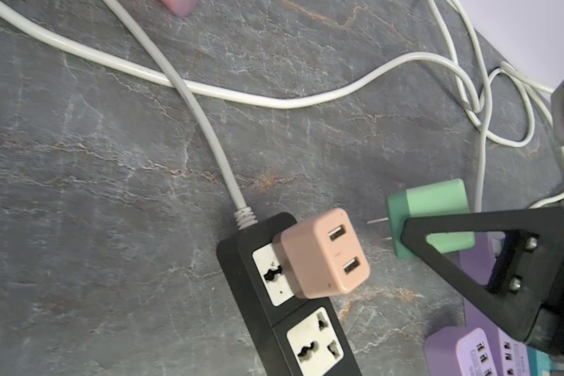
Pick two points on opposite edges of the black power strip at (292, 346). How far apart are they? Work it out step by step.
Real size: about 5.7 cm
Endpoints: (261, 360), (341, 326)
Size in the image = sqrt((341 - 261)^2 + (360 - 326)^2) = 87 px
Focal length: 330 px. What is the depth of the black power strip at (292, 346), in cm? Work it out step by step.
Depth = focal length * real size / size in the image = 330 * 5.7 / 87 = 21.6 cm
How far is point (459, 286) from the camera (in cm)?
19.0
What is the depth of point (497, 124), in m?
0.474
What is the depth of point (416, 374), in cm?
29.4
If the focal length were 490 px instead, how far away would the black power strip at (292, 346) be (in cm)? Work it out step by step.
Depth = focal length * real size / size in the image = 490 * 5.7 / 87 = 32.1 cm
